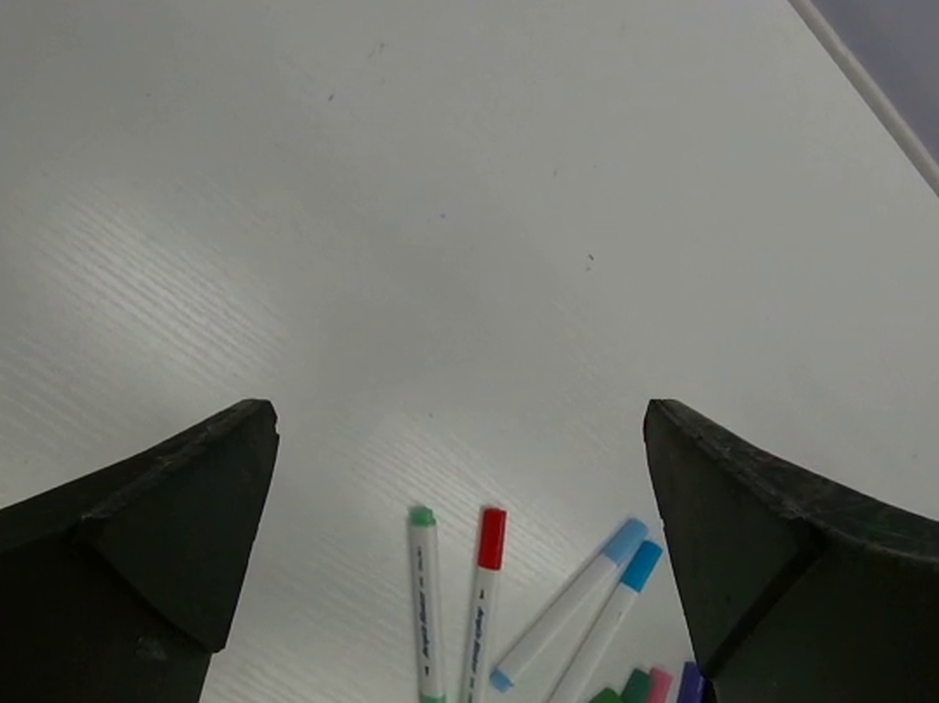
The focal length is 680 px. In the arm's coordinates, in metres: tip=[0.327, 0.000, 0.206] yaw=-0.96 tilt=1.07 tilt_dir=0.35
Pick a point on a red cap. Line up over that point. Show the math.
Red cap: at (490, 552)
Spot straight below the gripper: (299, 416)
Error right in the picture ≈ 0.099 m
Error up in the picture ≈ -0.071 m
Picture right, in the arm's axes = (cos(yaw), sin(yaw)) = (cos(-0.96), sin(-0.96)) = (0.574, -0.819)
Picture up, in the arm's axes = (-sin(yaw), cos(yaw)) = (0.819, 0.574)
Move = error right × picture right + error up × picture up = 0.099 × (0.574, -0.819) + (-0.071) × (0.819, 0.574) = (-0.001, -0.122) m
Goal = tip + move = (0.327, 0.000) + (-0.001, -0.122) = (0.326, -0.122) m
Length of the move = √((-0.001)² + (-0.122)²) = 0.122 m
Already lined up (within 0.02 m)? 0.122 ≥ 0.02, so no
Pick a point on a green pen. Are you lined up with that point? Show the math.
Green pen: at (420, 523)
Spot straight below the gripper: (299, 416)
Error right in the picture ≈ 0.061 m
Error up in the picture ≈ -0.054 m
Picture right, in the arm's axes = (cos(yaw), sin(yaw)) = (cos(-0.96), sin(-0.96)) = (0.574, -0.819)
Picture up, in the arm's axes = (-sin(yaw), cos(yaw)) = (0.819, 0.574)
Move = error right × picture right + error up × picture up = 0.061 × (0.574, -0.819) + (-0.054) × (0.819, 0.574) = (-0.009, -0.081) m
Goal = tip + move = (0.327, 0.000) + (-0.009, -0.081) = (0.318, -0.081) m
Length of the move = √((-0.009)² + (-0.081)²) = 0.081 m
Lined up (within 0.02 m)? 0.081 ≥ 0.02, so no
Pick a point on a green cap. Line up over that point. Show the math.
Green cap: at (606, 702)
Spot straight below the gripper: (299, 416)
Error right in the picture ≈ 0.174 m
Error up in the picture ≈ -0.161 m
Picture right, in the arm's axes = (cos(yaw), sin(yaw)) = (cos(-0.96), sin(-0.96)) = (0.574, -0.819)
Picture up, in the arm's axes = (-sin(yaw), cos(yaw)) = (0.819, 0.574)
Move = error right × picture right + error up × picture up = 0.174 × (0.574, -0.819) + (-0.161) × (0.819, 0.574) = (-0.032, -0.235) m
Goal = tip + move = (0.327, 0.000) + (-0.032, -0.235) = (0.295, -0.235) m
Length of the move = √((-0.032)² + (-0.235)²) = 0.237 m
Already lined up (within 0.02 m)? 0.237 ≥ 0.02, so no
